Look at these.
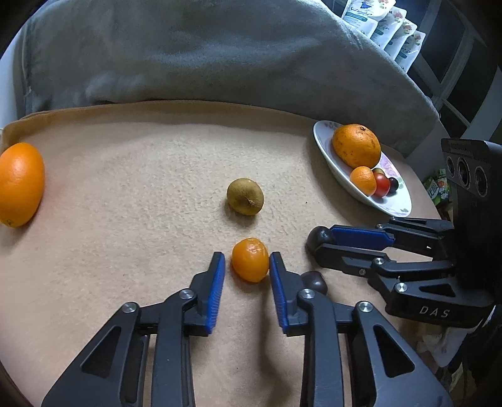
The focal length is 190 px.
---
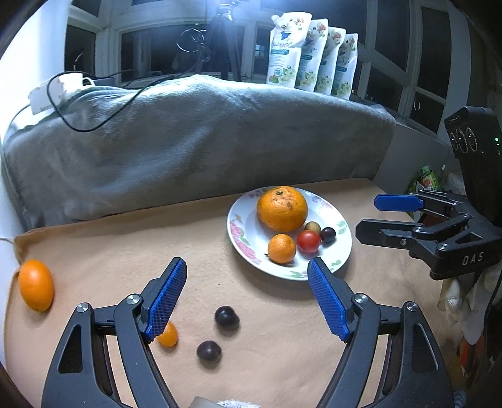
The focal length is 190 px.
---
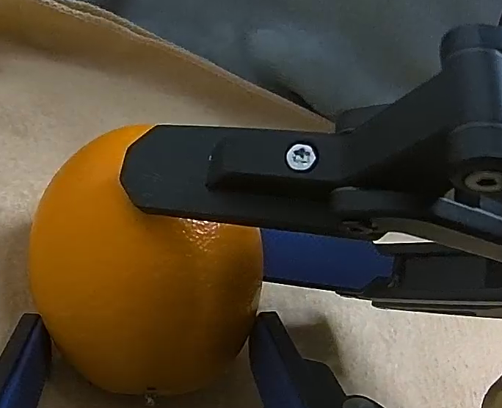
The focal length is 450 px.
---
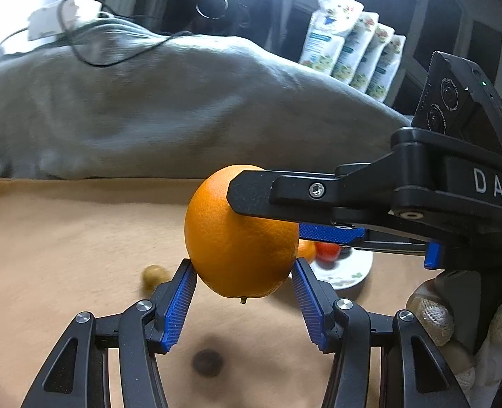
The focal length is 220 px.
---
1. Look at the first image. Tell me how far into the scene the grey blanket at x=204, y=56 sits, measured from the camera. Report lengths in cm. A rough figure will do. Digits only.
15
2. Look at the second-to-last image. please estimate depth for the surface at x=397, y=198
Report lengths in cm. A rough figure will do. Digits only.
7
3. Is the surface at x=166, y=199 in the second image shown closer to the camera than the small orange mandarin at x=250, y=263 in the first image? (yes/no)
no
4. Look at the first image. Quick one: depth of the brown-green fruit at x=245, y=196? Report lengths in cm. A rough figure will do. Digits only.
14
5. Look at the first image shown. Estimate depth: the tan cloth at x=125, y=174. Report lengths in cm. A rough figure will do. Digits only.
14
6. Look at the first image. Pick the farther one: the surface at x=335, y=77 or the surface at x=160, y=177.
surface at x=335, y=77
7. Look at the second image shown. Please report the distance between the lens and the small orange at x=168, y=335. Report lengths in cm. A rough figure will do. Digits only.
15
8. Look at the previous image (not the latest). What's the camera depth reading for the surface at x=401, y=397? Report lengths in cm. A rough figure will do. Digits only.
17
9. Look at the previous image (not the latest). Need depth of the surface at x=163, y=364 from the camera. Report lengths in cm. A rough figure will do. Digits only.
10
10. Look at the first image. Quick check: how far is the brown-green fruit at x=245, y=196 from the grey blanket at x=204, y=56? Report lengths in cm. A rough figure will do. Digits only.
15
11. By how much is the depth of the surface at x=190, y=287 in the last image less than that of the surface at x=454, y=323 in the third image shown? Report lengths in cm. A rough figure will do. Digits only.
11
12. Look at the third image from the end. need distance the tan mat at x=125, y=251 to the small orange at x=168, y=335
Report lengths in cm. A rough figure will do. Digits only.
14
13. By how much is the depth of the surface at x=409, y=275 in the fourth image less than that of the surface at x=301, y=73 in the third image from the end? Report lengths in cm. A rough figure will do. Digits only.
12
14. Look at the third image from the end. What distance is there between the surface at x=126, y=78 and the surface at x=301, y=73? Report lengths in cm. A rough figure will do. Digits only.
85
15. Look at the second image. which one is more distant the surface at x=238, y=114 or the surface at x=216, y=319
surface at x=238, y=114
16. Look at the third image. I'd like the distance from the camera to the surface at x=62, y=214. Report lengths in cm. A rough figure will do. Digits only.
9
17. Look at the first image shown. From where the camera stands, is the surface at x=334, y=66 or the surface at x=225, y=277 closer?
surface at x=225, y=277
